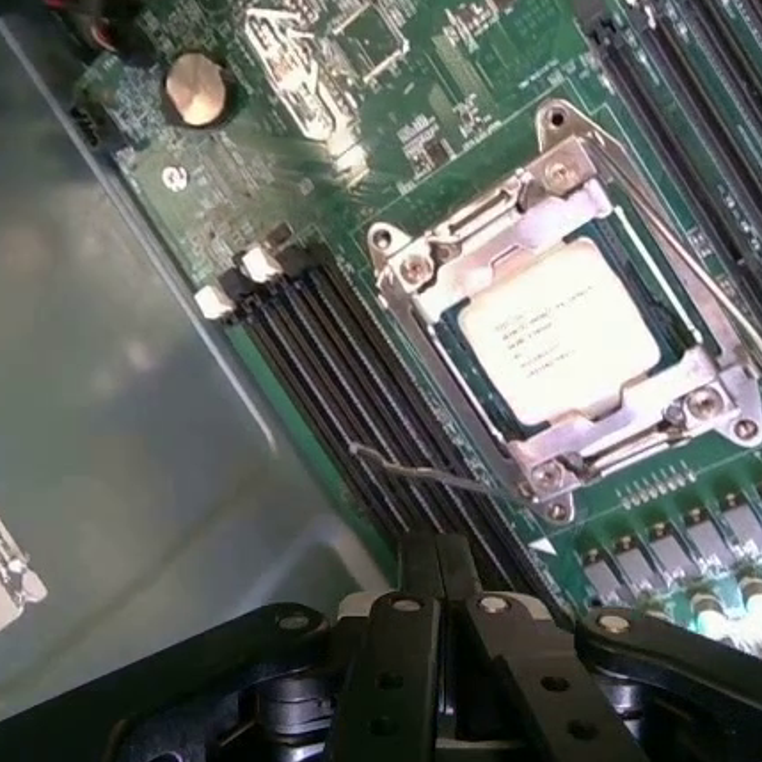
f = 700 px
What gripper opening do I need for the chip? 4.2 centimetres
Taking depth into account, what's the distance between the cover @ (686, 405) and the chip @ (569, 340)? 3.4 centimetres
